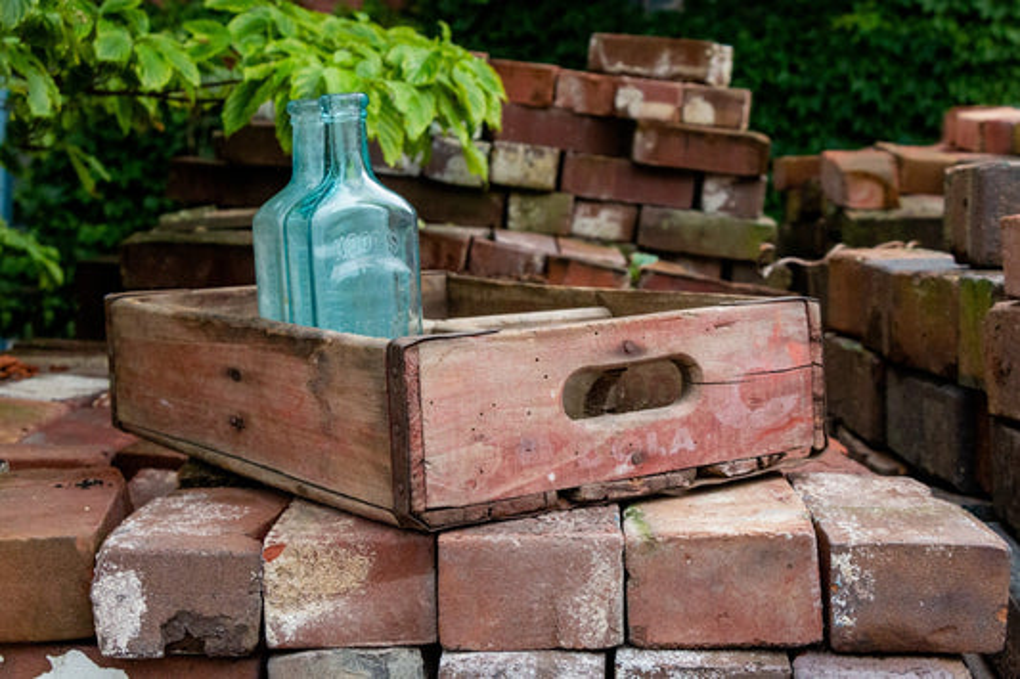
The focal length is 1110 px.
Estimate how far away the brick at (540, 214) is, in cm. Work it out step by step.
Endpoints: (507, 208), (572, 216)
Real span: about 23.8 cm
Span in the image = sqrt((572 - 507)^2 + (216 - 208)^2) = 65 px
Depth = focal length * real span / span in the image = 1110 * 23.8 / 65 = 406.4 cm
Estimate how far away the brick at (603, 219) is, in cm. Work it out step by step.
Endpoints: (571, 218), (635, 225)
Real span: about 23.8 cm
Span in the image = sqrt((635 - 571)^2 + (225 - 218)^2) = 64 px
Depth = focal length * real span / span in the image = 1110 * 23.8 / 64 = 412.8 cm
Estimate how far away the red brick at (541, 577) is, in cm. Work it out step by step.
Endpoints: (436, 577), (624, 577)
Real span: about 27.7 cm
Span in the image = 624 - 436 = 188 px
Depth = focal length * real span / span in the image = 1110 * 27.7 / 188 = 163.5 cm
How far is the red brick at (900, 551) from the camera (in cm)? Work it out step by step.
Endpoints: (820, 562), (1011, 562)
Real span: about 27.9 cm
Span in the image = 1011 - 820 = 191 px
Depth = focal length * real span / span in the image = 1110 * 27.9 / 191 = 162.1 cm
